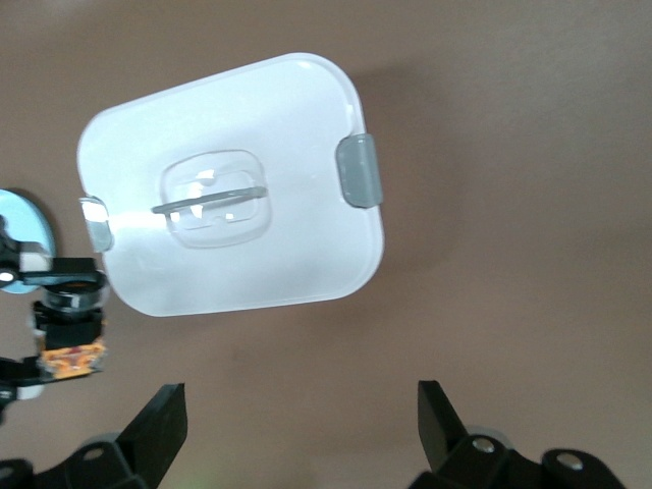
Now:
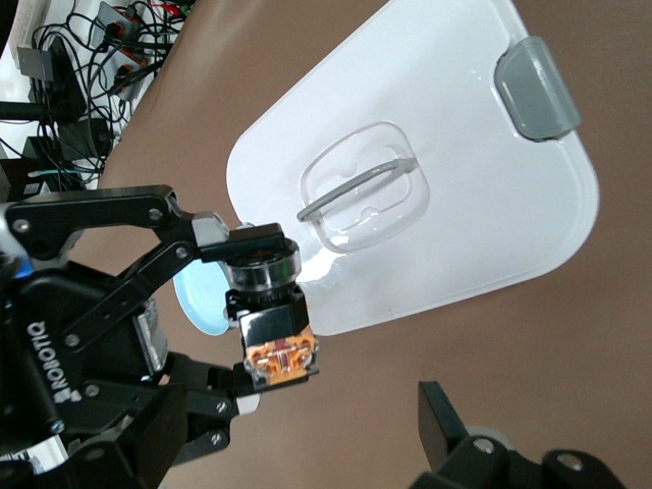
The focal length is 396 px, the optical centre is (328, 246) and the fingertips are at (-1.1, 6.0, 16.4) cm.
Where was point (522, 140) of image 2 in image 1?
[343, 201]
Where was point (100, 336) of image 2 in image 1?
out of view
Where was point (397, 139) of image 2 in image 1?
[256, 168]
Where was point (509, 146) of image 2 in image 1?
[334, 202]
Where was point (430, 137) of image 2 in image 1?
[281, 176]
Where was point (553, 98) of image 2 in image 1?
[368, 181]
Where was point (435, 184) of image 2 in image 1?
[276, 214]
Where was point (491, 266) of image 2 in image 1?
[300, 286]
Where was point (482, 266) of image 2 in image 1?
[294, 284]
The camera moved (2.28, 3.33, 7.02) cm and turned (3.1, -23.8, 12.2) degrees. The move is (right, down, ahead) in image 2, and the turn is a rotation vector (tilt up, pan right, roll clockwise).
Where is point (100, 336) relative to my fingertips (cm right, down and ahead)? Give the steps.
Same point in image 1: out of view, so can't triangulate
Depth by eye ≈ 19.1 cm
Right of the camera = (x − centre x) × depth ÷ focal length = (100 − 328) × 19.1 ÷ 396 = -11.0 cm
Down from the camera = (y − centre y) × depth ÷ focal length = (336 − 246) × 19.1 ÷ 396 = 4.3 cm
From the fingertips = (right, down, depth) − fingertips = (-11.0, 4.3, 19.1) − (-1.1, 6.0, 16.4) = (-9.9, -1.7, 2.7) cm
Between the fingers? no
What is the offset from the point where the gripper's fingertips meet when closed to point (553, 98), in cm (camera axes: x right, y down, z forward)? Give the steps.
Same point in image 1: (368, 181)
Lens distortion: small
With the camera's turn undone = (368, 181) rotated by (-3.1, 23.8, -12.2) degrees = (535, 169)
Disparity in y = 169 − 98 = 71 px
Pixels from centre = 169 − 246 = -77 px
Depth = (focal length × move down − pixels from centre × move ahead) ÷ disparity = (396 × 3.33 − (-77) × 7.02) ÷ 71 = (1318.68 − (-540.54)) ÷ 71 = 1859.22 ÷ 71 = 26.2 cm
Right of the camera ≈ 15.1 cm
Down from the camera ≈ -9.9 cm
From the fingertips = (right, down, depth) − fingertips = (15.1, -9.9, 26.2) − (-1.1, 6.0, 16.4) = (16.2, -15.9, 9.8) cm
Between the fingers? no
